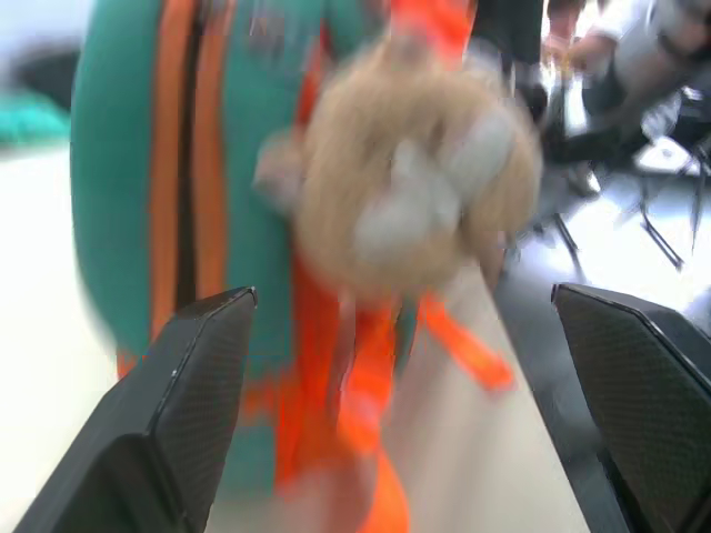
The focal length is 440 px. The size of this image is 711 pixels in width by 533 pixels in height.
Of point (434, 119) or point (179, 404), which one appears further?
point (434, 119)

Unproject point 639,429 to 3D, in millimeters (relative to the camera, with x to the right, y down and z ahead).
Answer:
(48, 27, 72)

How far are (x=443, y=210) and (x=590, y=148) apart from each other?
34.3 cm

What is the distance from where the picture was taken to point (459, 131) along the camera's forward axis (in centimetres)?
12.3

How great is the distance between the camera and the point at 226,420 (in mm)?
80

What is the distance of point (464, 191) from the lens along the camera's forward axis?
5.02 inches

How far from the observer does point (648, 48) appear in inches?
12.56

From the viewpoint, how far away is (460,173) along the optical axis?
0.125 meters

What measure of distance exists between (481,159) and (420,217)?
0.077ft

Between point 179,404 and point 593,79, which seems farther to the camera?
point 593,79

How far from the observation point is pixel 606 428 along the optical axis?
8.1 cm

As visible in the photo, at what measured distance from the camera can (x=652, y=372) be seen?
0.226 ft

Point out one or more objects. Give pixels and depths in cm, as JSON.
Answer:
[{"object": "plush", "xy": [412, 189], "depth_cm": 12.5}]

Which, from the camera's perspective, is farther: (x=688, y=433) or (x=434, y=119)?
(x=434, y=119)

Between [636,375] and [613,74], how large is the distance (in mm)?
377

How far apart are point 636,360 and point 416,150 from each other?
0.077m

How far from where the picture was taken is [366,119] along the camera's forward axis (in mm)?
122

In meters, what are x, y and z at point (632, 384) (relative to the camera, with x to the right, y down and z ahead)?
(0.047, 0.020, 0.074)
